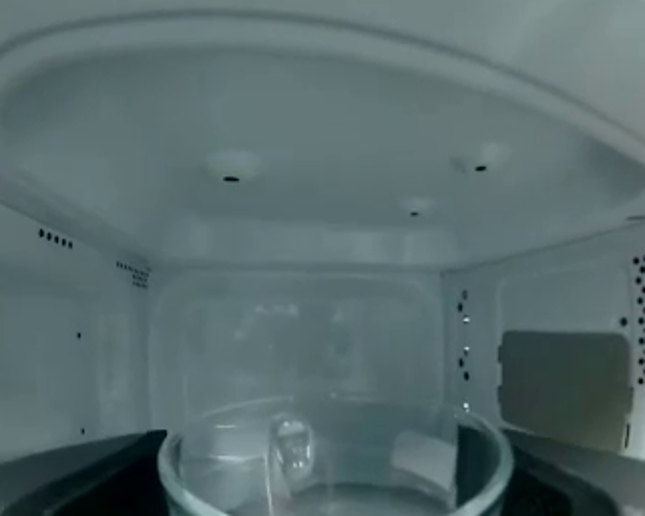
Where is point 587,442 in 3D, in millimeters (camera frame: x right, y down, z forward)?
(155, 104, 122)

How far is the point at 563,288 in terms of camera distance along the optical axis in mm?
159

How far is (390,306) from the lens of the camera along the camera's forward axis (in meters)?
0.277

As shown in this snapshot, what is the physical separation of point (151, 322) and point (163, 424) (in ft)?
0.298

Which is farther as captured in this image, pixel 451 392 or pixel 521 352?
pixel 451 392

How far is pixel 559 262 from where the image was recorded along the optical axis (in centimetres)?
16.4

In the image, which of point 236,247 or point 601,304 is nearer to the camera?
point 601,304

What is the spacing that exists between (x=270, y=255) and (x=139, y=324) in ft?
0.409

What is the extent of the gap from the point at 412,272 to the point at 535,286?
0.380 feet

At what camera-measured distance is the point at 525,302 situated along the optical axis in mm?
191

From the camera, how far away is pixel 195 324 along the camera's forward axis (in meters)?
0.244

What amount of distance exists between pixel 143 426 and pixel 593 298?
0.337m

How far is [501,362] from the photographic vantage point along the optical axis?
20.8 cm

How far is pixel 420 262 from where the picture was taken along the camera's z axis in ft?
0.842

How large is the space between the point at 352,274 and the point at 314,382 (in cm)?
10.4

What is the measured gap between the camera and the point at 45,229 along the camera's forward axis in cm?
11.2

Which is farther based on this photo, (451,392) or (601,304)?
(451,392)

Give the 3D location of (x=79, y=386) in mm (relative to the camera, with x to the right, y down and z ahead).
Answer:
(-157, 80, 153)

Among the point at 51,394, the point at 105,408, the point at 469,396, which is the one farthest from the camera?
the point at 469,396

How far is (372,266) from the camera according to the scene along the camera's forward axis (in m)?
0.260

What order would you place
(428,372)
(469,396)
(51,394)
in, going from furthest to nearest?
(428,372), (469,396), (51,394)

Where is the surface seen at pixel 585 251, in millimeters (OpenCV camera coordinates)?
(154, -6, 145)

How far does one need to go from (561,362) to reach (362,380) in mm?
164
